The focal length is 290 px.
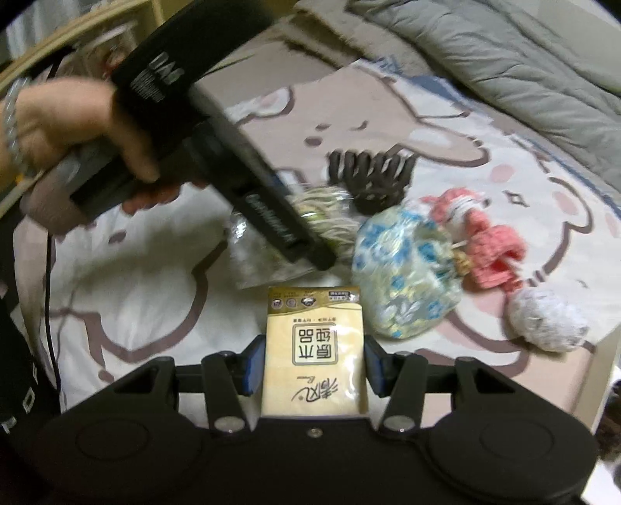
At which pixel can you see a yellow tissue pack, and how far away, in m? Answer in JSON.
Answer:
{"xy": [314, 349], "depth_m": 0.126}

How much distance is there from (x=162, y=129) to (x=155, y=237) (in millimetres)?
198

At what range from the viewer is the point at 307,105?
1.406 feet

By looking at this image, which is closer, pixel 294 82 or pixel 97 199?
pixel 97 199

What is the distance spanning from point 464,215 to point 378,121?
0.261 m

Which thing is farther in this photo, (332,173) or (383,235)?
(332,173)

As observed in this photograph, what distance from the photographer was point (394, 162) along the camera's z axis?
25.3 cm

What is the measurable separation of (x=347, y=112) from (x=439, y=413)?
1.439ft

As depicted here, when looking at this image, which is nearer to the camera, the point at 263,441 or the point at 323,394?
the point at 263,441

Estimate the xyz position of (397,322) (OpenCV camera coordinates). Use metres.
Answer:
(0.055, 0.036, 0.191)

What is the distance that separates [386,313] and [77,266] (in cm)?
31.9

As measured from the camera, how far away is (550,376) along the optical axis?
0.565 feet

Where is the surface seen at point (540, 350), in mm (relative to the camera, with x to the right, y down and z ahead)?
(193, 69, 187)

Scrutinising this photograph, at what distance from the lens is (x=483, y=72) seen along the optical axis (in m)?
0.435

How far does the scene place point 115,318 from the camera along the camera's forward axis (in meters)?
0.209

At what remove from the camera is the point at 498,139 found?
352 millimetres

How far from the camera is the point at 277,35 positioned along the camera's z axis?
705 mm

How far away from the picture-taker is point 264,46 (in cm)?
67.6
